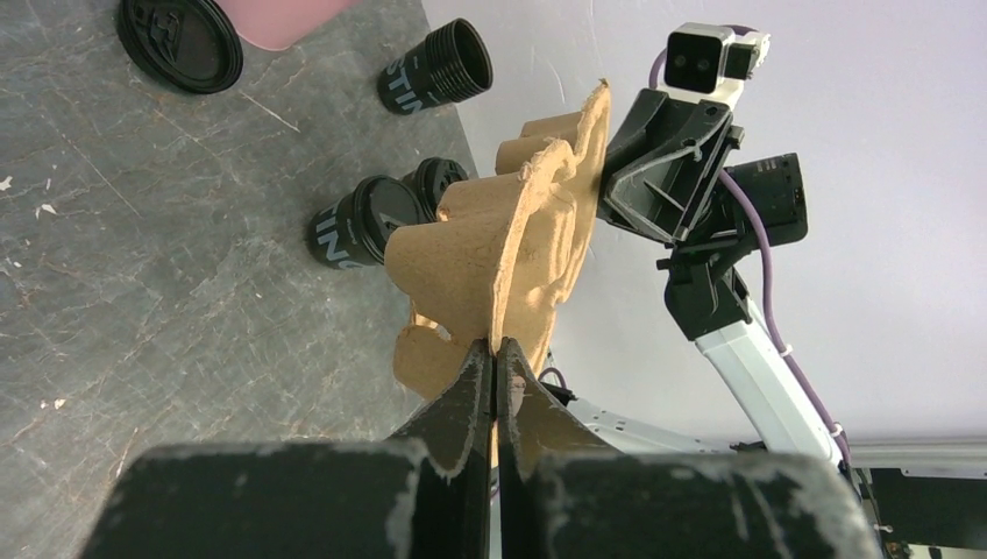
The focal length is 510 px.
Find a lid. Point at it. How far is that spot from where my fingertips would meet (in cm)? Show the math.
Where the fingertips would meet: at (494, 344), depth ≈ 14.9 cm
Lid: at (176, 34), depth ≈ 41.1 cm
Forward = object depth - fingertip depth = 41.1 - 14.9 = 26.2 cm
Right of the fingertips ≈ -26.6 cm
Down from the fingertips ≈ -22.2 cm
Total distance = √(forward² + right² + down²) = √(26.2² + (-26.6)² + (-22.2)²) = 43.4 cm
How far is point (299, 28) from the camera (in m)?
0.493
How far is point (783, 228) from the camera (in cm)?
40.2
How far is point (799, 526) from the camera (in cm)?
3.0
